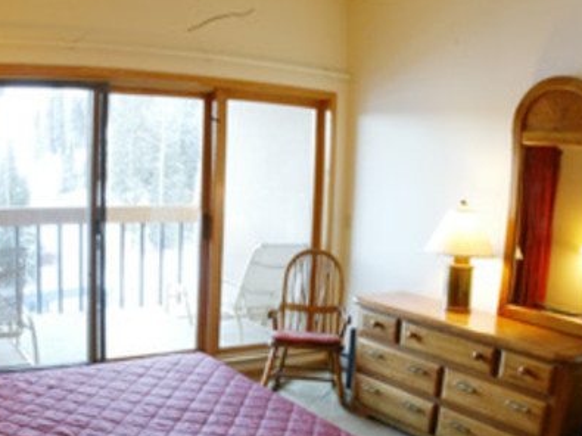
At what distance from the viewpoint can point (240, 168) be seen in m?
4.21

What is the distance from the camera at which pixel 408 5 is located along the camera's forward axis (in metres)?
4.08

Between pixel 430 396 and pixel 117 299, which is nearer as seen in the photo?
pixel 430 396

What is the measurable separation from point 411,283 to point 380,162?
832 millimetres

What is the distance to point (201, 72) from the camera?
12.4ft

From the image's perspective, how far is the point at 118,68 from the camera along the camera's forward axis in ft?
11.4

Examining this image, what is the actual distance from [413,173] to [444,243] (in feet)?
2.49

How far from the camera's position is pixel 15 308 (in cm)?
338

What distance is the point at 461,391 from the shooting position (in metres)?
3.16

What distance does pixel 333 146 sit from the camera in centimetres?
443

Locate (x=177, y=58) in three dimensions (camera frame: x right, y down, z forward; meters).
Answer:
(-0.68, -0.95, 3.67)

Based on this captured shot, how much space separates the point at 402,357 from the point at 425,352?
0.45 feet

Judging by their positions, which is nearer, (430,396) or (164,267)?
(430,396)

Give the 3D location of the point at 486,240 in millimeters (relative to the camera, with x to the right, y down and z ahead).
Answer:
(1002, 136, 3454)

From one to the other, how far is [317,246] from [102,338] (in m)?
1.67

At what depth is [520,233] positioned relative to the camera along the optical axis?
11.3ft

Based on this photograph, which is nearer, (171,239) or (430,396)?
(430,396)

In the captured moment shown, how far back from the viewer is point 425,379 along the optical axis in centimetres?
332

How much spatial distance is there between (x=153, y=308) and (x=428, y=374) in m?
1.80

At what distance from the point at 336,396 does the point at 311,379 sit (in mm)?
220

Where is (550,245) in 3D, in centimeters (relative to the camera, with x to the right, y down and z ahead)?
(126, 15, 332)
